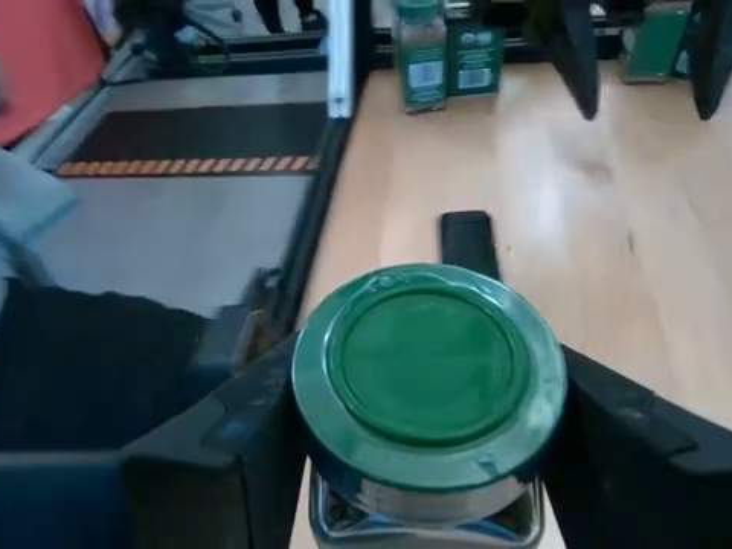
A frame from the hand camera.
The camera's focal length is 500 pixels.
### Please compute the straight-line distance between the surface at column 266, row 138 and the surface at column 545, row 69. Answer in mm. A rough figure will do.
approx. 314 millimeters

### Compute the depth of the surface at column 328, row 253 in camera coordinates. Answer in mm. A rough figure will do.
approx. 387 millimeters

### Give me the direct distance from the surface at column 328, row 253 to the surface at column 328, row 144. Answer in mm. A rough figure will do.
approx. 155 millimeters

